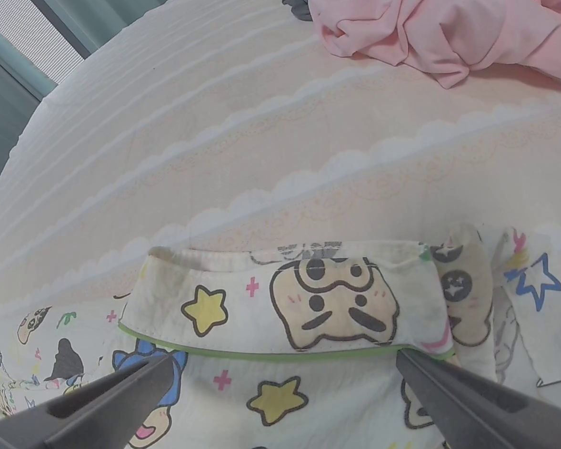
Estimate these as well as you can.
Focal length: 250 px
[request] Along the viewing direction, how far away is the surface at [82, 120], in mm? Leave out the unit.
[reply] 341
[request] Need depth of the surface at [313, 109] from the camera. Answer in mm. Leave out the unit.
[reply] 156
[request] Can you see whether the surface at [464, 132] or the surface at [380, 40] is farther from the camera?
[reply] surface at [380, 40]
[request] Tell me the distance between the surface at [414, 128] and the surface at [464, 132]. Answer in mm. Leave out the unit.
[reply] 30
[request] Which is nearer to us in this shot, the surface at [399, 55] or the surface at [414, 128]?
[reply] surface at [414, 128]
